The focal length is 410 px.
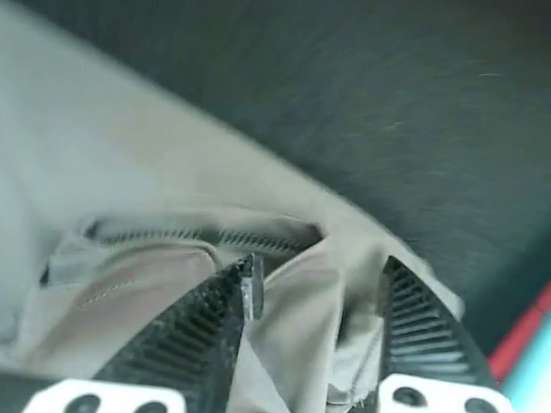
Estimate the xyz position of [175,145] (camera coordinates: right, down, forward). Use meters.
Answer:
(-0.036, -0.022, 0.147)

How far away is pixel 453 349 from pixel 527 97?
0.469 ft

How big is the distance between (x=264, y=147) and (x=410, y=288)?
0.292ft

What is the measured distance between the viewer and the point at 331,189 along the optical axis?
17.2 cm

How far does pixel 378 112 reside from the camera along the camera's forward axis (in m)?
0.174

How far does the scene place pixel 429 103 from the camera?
175 mm

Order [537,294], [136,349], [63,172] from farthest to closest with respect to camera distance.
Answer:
[537,294] → [63,172] → [136,349]

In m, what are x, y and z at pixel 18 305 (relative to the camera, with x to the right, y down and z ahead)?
(-0.097, 0.038, 0.156)

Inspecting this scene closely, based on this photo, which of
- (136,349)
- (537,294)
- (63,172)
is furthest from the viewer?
(537,294)

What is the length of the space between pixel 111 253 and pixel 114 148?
0.038 metres

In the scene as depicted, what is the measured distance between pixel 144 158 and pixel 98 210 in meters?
0.026

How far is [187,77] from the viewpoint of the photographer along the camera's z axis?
0.167 meters

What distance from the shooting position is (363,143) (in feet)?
0.578

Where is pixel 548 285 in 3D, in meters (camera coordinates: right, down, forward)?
(0.131, 0.038, 0.198)

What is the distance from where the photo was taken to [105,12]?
16.3 centimetres

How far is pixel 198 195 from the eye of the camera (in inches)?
5.94

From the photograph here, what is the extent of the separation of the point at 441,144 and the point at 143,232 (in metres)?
0.129

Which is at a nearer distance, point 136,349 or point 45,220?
point 136,349

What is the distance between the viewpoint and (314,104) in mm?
172

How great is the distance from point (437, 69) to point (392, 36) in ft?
0.078

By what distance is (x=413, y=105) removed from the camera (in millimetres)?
175

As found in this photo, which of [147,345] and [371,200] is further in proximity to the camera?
[371,200]

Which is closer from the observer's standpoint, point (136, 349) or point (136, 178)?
point (136, 349)
